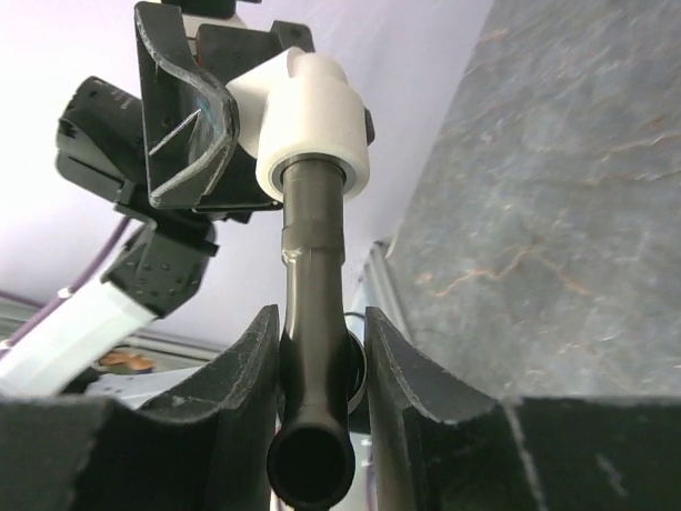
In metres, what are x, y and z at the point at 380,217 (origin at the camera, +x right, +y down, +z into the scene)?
(0.065, -0.062, 0.710)

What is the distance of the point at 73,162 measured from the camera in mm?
282

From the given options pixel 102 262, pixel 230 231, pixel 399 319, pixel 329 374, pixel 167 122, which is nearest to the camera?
pixel 329 374

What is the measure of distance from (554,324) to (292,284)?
0.774ft

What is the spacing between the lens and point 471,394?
0.247 feet

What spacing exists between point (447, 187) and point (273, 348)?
433 mm

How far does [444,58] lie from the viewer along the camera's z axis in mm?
597

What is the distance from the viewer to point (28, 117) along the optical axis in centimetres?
57.9

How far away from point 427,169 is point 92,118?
0.413 meters

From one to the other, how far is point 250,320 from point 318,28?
48.7 centimetres

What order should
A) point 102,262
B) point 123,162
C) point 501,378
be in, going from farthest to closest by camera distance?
point 102,262, point 501,378, point 123,162

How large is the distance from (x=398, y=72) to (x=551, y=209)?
1.188ft

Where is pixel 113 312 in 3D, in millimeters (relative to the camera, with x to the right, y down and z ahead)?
(-179, 45, 338)

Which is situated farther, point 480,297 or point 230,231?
point 230,231

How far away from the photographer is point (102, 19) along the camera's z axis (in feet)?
1.738

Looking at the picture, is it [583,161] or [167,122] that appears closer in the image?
[167,122]

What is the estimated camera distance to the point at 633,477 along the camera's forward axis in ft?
0.102

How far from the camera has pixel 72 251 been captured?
0.684 meters

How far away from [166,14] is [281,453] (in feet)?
0.676

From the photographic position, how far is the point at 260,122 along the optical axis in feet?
0.501

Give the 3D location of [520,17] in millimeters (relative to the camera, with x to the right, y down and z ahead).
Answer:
(180, -238, 432)

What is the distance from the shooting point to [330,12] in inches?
21.97

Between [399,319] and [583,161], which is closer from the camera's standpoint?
[583,161]
